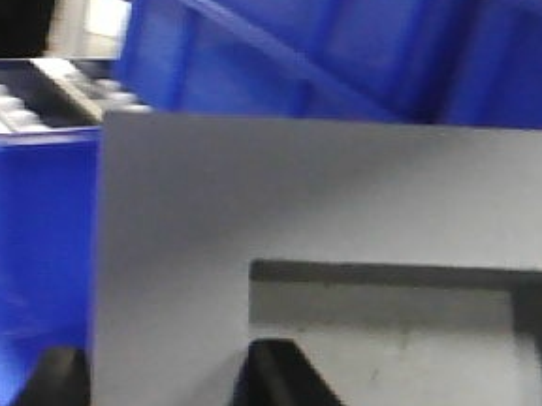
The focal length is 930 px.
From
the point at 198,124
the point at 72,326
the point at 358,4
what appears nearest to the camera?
the point at 198,124

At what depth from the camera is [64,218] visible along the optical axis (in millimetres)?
656

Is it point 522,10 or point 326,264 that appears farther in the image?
point 522,10

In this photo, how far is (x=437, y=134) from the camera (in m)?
0.135

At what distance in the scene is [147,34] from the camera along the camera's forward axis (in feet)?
3.782

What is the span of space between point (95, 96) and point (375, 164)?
0.990m

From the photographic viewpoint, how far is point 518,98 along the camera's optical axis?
784 millimetres

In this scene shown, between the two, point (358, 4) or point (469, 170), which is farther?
point (358, 4)

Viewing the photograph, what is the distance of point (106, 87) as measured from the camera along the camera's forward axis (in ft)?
3.807

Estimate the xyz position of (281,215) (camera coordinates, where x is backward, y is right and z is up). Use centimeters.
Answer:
(-12.7, 0.1, -0.2)

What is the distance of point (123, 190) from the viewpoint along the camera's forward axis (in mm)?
119

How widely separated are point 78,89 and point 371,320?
3.278ft

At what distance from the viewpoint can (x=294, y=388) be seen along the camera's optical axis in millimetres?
104

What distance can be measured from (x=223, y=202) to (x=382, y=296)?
2.9 centimetres

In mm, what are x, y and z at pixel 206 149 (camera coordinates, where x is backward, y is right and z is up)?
(-127, -9, 7)

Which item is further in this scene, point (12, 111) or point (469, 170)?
point (12, 111)

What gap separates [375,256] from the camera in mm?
129

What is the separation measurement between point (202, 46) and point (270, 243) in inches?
38.69

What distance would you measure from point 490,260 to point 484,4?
730 mm

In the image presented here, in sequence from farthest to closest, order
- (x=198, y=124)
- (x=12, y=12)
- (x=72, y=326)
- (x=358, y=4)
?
(x=12, y=12), (x=358, y=4), (x=72, y=326), (x=198, y=124)

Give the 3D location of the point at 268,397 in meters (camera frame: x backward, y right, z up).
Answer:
(-0.104, 0.000, -0.022)

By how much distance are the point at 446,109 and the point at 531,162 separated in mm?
721

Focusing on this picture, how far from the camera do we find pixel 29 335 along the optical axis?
0.692 m
